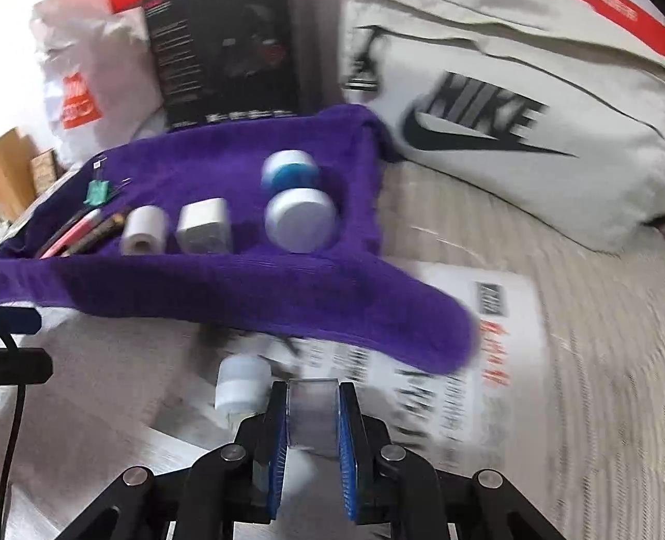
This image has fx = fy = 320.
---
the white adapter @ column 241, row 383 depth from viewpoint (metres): 0.111
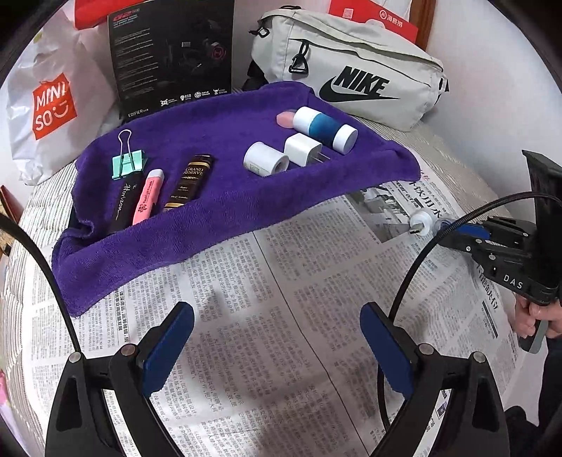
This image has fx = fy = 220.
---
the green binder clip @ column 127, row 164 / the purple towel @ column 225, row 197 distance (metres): 0.151
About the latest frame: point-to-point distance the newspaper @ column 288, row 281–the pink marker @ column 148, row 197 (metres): 0.137
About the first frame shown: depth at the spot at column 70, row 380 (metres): 0.126
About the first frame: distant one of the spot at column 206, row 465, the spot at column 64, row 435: spot at column 64, row 435
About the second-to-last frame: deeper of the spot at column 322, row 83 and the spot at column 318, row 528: spot at column 322, row 83
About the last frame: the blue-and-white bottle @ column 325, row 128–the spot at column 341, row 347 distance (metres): 0.219
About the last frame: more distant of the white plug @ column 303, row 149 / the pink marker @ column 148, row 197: white plug
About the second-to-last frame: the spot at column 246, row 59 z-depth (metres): 0.318
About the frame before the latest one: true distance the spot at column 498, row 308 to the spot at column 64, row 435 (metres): 0.231
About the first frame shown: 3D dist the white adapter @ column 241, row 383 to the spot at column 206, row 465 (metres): 0.047
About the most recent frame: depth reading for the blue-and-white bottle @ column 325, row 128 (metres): 0.216
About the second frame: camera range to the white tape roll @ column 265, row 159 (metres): 0.174
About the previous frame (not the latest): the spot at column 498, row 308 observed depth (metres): 0.142
